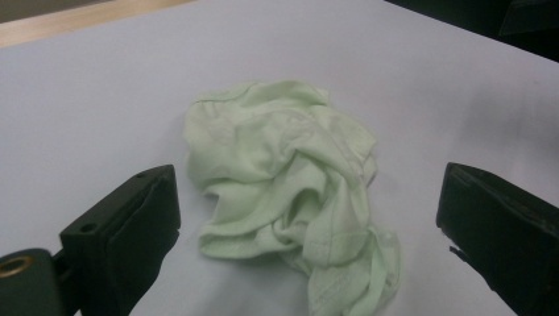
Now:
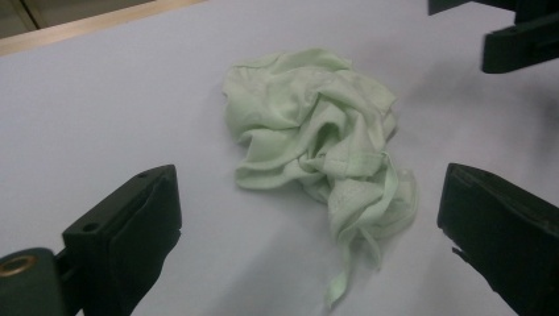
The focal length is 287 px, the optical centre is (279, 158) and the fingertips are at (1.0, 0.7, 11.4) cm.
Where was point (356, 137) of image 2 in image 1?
[339, 211]
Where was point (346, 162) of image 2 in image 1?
[328, 246]
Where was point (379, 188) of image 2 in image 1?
[365, 274]
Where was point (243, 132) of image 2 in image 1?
[208, 186]
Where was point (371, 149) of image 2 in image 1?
[355, 225]
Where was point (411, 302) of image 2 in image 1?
out of view
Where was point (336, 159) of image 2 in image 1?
[318, 242]
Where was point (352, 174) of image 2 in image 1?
[336, 262]
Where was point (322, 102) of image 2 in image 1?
[299, 158]
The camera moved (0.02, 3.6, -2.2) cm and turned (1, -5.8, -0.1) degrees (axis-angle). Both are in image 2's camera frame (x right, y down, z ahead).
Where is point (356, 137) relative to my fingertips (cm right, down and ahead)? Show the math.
Match in image 1: (339, 211)
Lens distortion: small
Corrected for the turn = (339, 211) rotated by (-1, 5.8, 0.1) degrees = (370, 218)
Parallax in y = 218 - 137 = 81 px
Pixels from centre = 218 - 158 = 60 px
Depth = (focal length * move down - pixels from centre * move ahead) / parallax = (287 * 3.6 - 60 * (-2.2)) / 81 = (1033.2 - (-132)) / 81 = 1165.2 / 81 = 14.4 cm
Right of the camera = (x - centre x) * depth / focal length = (356 - 279) * 14.4 / 287 = 3.9 cm
Down from the camera = (y - centre y) * depth / focal length = (137 - 158) * 14.4 / 287 = -1.1 cm
Offset = (right, down, depth) - fingertips = (3.9, -1.1, 14.4) - (1.0, 0.7, 11.4) = (2.9, -1.8, 3.0) cm
Between the fingers? no
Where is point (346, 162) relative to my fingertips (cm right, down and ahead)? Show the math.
Match in image 1: (328, 246)
Lens distortion: small
Corrected for the turn = (328, 246) rotated by (-1, 5.8, 0.1) degrees = (359, 254)
Parallax in y = 254 - 162 = 92 px
Pixels from centre = 254 - 158 = 96 px
Depth = (focal length * move down - pixels from centre * move ahead) / parallax = (287 * 3.6 - 96 * (-2.2)) / 92 = (1033.2 - (-211.2)) / 92 = 1244.4 / 92 = 13.5 cm
Right of the camera = (x - centre x) * depth / focal length = (346 - 279) * 13.5 / 287 = 3.2 cm
Down from the camera = (y - centre y) * depth / focal length = (162 - 158) * 13.5 / 287 = 0.2 cm
Offset = (right, down, depth) - fingertips = (3.2, 0.2, 13.5) - (1.0, 0.7, 11.4) = (2.2, -0.5, 2.1) cm
Between the fingers? no
